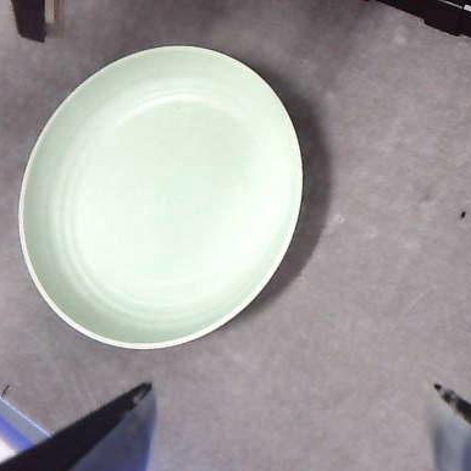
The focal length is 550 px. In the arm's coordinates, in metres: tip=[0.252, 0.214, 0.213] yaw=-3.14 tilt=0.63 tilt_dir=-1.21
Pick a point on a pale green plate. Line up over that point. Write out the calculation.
Pale green plate: pixel (161, 198)
Spot straight below the gripper: (381, 406)
Error right in the image ≈ -0.146 m
Error up in the image ≈ 0.138 m
Image right, in the arm's axes = (cos(yaw), sin(yaw)) = (cos(-3.14), sin(-3.14)) = (-1.000, -0.002)
Image up, in the arm's axes = (-sin(yaw), cos(yaw)) = (0.002, -1.000)
Move = error right * image right + error up * image up = -0.146 * (-1.000, -0.002) + 0.138 * (0.002, -1.000) = (0.146, -0.138) m
Target = tip + move = (0.252, 0.214) + (0.146, -0.138) = (0.398, 0.076) m
Distance to move = sqrt(0.146^2 + (-0.138)^2) = 0.201 m
Lined up before moving (within 0.02 m)? 0.201 >= 0.02, so no
